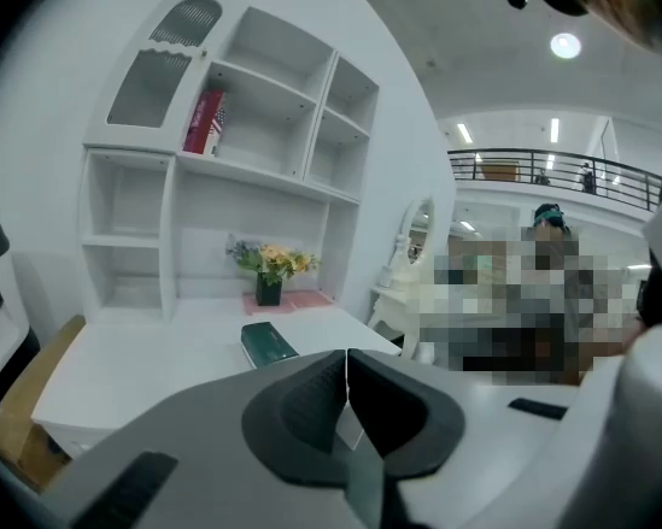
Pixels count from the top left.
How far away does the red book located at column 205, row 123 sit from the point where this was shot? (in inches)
17.3 inches
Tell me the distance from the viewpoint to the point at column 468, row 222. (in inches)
155.9 inches
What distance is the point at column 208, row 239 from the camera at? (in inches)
27.3 inches
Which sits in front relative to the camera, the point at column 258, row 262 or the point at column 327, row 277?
The point at column 258, row 262
